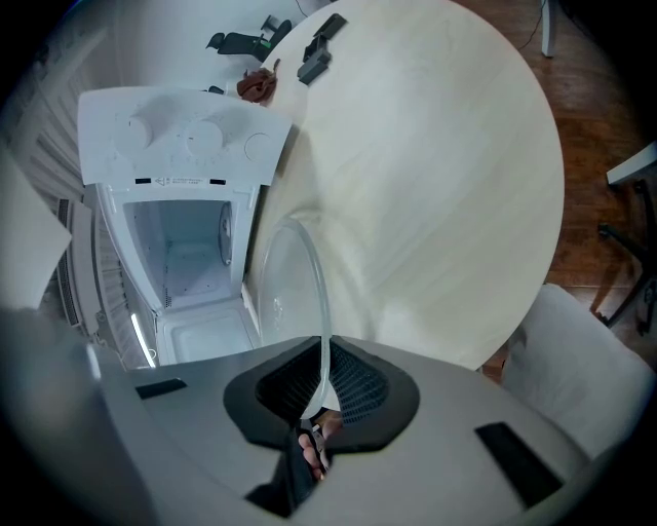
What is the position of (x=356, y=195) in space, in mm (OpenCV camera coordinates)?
(27, -58, 126)

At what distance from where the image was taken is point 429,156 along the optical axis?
0.261 feet

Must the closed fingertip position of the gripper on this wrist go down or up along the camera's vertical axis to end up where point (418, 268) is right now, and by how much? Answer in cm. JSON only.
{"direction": "up", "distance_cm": 4.8}

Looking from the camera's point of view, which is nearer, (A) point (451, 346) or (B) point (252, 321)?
(A) point (451, 346)

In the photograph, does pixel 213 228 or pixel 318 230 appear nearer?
pixel 318 230

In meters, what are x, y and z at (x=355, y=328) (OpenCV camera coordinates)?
(0.029, 0.065, 0.143)

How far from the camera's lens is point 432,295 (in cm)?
9.2

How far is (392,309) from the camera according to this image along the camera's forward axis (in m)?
0.115

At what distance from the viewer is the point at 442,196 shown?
0.261ft

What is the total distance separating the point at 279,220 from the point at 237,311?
0.297 meters

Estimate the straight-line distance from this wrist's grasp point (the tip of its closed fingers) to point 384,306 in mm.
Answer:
59

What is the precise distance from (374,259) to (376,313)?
4.7 centimetres

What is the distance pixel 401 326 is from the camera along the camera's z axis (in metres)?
0.109

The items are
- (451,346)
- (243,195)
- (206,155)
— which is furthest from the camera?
(243,195)

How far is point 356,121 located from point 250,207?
0.681 feet

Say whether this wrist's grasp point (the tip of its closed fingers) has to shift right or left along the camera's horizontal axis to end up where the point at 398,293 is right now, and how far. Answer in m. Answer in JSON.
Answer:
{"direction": "right", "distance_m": 0.063}

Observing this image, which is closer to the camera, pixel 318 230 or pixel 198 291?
pixel 318 230

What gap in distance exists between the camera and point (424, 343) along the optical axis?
97mm

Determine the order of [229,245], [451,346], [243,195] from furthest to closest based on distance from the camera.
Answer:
1. [229,245]
2. [243,195]
3. [451,346]

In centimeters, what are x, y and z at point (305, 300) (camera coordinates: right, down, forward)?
(-2.4, 4.6, 17.9)

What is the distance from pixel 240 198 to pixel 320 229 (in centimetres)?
15.9

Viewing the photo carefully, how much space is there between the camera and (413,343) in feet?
0.339

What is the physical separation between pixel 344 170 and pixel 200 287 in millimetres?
471

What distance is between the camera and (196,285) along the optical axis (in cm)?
36.6

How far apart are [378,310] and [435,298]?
4.8 cm

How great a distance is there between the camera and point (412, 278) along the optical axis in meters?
0.102

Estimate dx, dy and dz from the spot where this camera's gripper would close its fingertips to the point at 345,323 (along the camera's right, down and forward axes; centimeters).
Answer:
(2.7, 1.0, 4.6)
